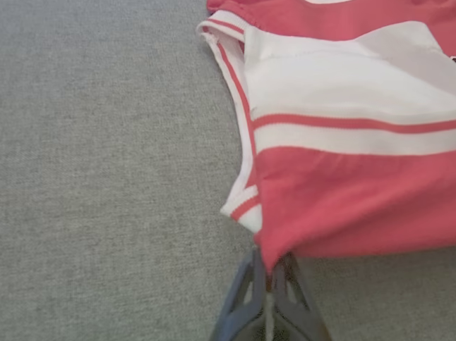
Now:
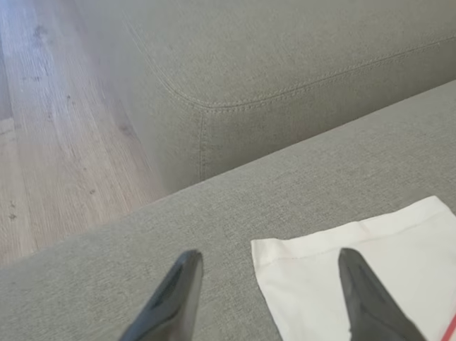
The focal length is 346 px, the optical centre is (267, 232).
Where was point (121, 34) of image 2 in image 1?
out of view
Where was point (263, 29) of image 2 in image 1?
out of view
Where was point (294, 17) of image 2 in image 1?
out of view
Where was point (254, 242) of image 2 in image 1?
out of view
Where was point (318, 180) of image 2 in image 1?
out of view
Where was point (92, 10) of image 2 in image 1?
out of view
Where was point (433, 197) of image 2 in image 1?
out of view
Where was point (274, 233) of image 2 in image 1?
out of view
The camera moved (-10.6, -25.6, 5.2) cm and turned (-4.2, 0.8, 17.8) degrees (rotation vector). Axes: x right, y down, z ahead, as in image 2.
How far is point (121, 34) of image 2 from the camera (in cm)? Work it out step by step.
In image 1: out of view, so can't triangulate
Depth by eye: about 47.3 cm
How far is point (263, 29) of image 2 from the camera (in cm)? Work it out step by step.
In image 1: out of view, so can't triangulate
Depth by eye: about 41.4 cm
